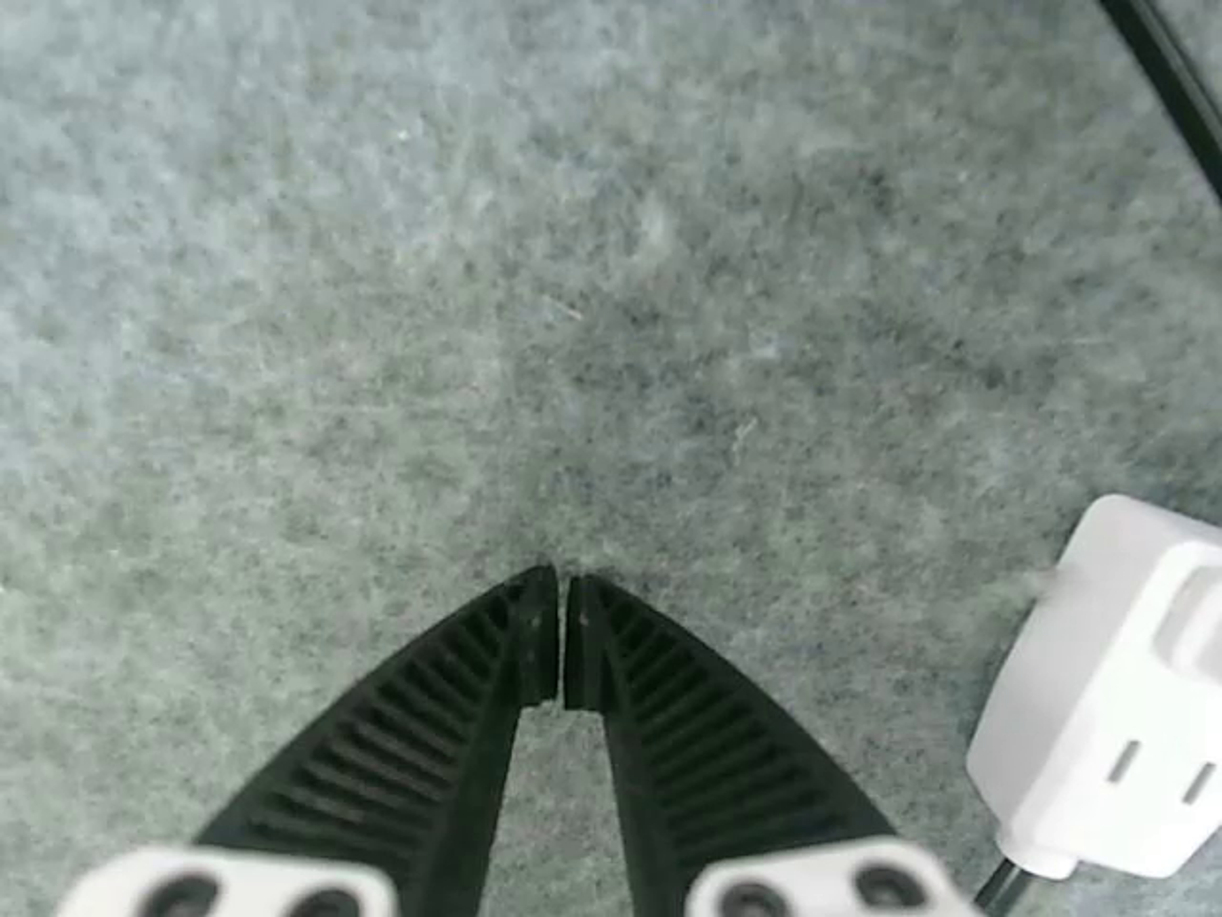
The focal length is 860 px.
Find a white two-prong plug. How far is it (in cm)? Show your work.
Position in the image: (1096, 746)
Opposite edges: (1095, 503), (1095, 862)
Apparent size = 862 - 503 = 359 px
True size ≈ 5.0 cm
Depth = focal length · true size / apparent size = 860 · 5.0 / 359 = 12.0 cm
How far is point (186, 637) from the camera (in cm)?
12.6
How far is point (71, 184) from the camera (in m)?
0.108
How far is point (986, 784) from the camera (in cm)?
13.1
